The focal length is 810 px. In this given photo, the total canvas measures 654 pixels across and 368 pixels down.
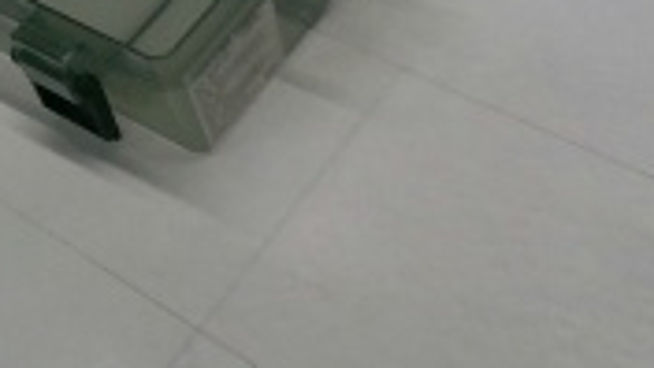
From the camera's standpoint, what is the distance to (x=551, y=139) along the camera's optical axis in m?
0.213

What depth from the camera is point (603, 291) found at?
0.620 feet

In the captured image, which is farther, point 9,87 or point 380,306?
point 9,87

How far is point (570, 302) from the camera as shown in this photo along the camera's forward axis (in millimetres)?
188

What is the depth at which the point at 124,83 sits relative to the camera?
20.5cm

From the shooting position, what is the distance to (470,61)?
22.9cm

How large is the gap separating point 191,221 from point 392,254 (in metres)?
0.053

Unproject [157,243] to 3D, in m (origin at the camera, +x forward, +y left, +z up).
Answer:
(0.209, 0.044, -0.016)

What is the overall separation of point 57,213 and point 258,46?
7.0 cm

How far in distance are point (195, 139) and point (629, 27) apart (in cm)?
12.3

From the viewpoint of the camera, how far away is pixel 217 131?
219mm

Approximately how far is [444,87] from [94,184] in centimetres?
9.9

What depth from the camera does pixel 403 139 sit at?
8.58 inches

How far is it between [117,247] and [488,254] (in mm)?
95

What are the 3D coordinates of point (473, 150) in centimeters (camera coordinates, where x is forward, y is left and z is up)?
(21.4, -3.8, 0.8)

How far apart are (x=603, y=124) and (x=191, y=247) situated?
4.37 inches

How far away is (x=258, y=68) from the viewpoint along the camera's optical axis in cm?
22.2

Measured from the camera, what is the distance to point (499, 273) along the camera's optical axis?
19.4cm

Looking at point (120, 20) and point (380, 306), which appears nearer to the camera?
point (380, 306)

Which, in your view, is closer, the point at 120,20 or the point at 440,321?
the point at 440,321

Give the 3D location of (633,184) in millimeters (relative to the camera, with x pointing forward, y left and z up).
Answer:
(203, -76, 0)
